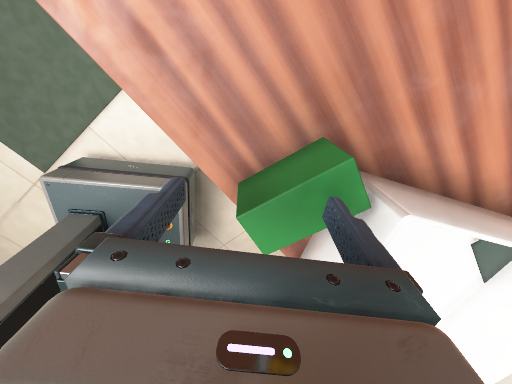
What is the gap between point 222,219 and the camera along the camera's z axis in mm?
1184

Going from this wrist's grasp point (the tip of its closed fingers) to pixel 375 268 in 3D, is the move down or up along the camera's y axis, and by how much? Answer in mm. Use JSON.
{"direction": "down", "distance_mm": 23}

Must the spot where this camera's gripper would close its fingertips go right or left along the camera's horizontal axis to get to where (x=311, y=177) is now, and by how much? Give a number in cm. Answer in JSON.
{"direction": "right", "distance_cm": 5.0}

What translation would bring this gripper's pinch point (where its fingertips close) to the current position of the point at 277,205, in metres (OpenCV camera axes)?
(0.020, 0.008, 0.031)

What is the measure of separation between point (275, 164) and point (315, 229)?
0.299ft

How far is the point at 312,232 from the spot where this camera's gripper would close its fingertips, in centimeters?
8.3

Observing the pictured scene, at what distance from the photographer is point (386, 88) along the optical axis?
226 mm

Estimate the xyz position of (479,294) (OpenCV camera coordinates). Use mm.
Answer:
(411, 189, 380)

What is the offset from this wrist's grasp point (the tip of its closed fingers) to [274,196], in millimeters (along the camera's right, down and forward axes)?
(17, -1, 29)

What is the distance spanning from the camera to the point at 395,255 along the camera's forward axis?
1.107 feet

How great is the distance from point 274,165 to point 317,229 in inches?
3.59

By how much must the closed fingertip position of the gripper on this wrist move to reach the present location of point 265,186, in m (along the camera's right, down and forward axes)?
(0.010, -0.011, 0.055)

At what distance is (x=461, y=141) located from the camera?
0.850 feet

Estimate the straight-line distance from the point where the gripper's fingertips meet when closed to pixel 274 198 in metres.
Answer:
0.032

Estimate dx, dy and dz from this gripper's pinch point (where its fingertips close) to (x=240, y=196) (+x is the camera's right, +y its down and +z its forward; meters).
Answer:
(-0.018, 0.000, 0.067)

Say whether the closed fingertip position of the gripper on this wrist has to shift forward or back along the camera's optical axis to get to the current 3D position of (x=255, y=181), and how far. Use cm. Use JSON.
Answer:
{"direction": "forward", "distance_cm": 7.9}

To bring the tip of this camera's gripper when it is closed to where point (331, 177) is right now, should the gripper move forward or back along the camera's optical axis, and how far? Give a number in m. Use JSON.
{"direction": "forward", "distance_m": 0.020}

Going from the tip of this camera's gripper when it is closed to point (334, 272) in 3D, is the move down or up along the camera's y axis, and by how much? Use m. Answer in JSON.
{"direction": "down", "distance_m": 0.023}

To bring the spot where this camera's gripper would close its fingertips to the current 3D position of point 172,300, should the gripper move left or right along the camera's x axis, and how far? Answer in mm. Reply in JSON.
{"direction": "left", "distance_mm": 23}

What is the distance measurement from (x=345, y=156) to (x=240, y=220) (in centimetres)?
11.3
